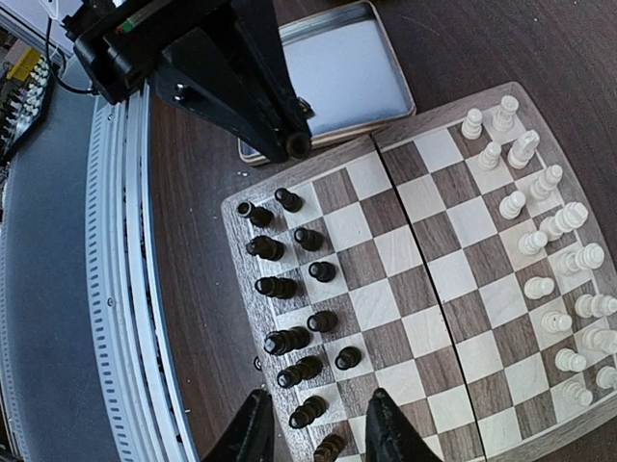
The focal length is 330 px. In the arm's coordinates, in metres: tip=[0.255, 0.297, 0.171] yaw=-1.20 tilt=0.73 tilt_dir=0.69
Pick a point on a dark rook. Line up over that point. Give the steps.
Dark rook: at (313, 408)
Where the gripper would land: (371, 354)
Gap right in the picture ≈ -0.039 m
Gap up in the picture ≈ -0.040 m
Picture right, in the arm's axes = (cos(yaw), sin(yaw)) = (cos(-1.20), sin(-1.20)) = (0.362, -0.932)
Picture up, in the arm's axes = (-sin(yaw), cos(yaw)) = (0.932, 0.362)
Move = gap right * picture right + gap up * picture up = -0.039 * (0.362, -0.932) + (-0.040) * (0.932, 0.362) = (-0.051, 0.022) m
New position = tip + move = (0.255, 0.297) + (-0.051, 0.022) = (0.204, 0.319) m
Length of the move = sqrt((-0.051)^2 + 0.022^2) = 0.056 m
Lined up already (within 0.02 m)? 0.056 >= 0.02, so no
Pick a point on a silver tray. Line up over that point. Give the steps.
Silver tray: at (343, 66)
Where the gripper would land: (371, 354)
Gap right in the picture ≈ -0.011 m
Gap up in the picture ≈ 0.268 m
Picture right, in the arm's axes = (cos(yaw), sin(yaw)) = (cos(-1.20), sin(-1.20)) = (0.362, -0.932)
Picture up, in the arm's axes = (-sin(yaw), cos(yaw)) = (0.932, 0.362)
Move = gap right * picture right + gap up * picture up = -0.011 * (0.362, -0.932) + 0.268 * (0.932, 0.362) = (0.246, 0.107) m
New position = tip + move = (0.255, 0.297) + (0.246, 0.107) = (0.501, 0.404) m
Length of the move = sqrt(0.246^2 + 0.107^2) = 0.268 m
Lined up already (within 0.02 m)? 0.268 >= 0.02, so no
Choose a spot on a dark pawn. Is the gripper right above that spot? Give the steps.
Dark pawn: at (309, 366)
Where the gripper would land: (371, 354)
Gap right in the picture ≈ -0.043 m
Gap up in the picture ≈ -0.008 m
Picture right, in the arm's axes = (cos(yaw), sin(yaw)) = (cos(-1.20), sin(-1.20)) = (0.362, -0.932)
Picture up, in the arm's axes = (-sin(yaw), cos(yaw)) = (0.932, 0.362)
Move = gap right * picture right + gap up * picture up = -0.043 * (0.362, -0.932) + (-0.008) * (0.932, 0.362) = (-0.023, 0.037) m
New position = tip + move = (0.255, 0.297) + (-0.023, 0.037) = (0.232, 0.334) m
Length of the move = sqrt((-0.023)^2 + 0.037^2) = 0.044 m
Lined up (within 0.02 m)? 0.044 >= 0.02, so no
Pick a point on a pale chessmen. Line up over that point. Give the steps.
Pale chessmen: at (522, 153)
Where the gripper would land: (371, 354)
Gap right in the picture ≈ 0.119 m
Gap up in the picture ≈ 0.127 m
Picture right, in the arm's axes = (cos(yaw), sin(yaw)) = (cos(-1.20), sin(-1.20)) = (0.362, -0.932)
Picture up, in the arm's axes = (-sin(yaw), cos(yaw)) = (0.932, 0.362)
Move = gap right * picture right + gap up * picture up = 0.119 * (0.362, -0.932) + 0.127 * (0.932, 0.362) = (0.161, -0.065) m
New position = tip + move = (0.255, 0.297) + (0.161, -0.065) = (0.416, 0.232) m
Length of the move = sqrt(0.161^2 + (-0.065)^2) = 0.174 m
Lined up already (within 0.02 m)? 0.174 >= 0.02, so no
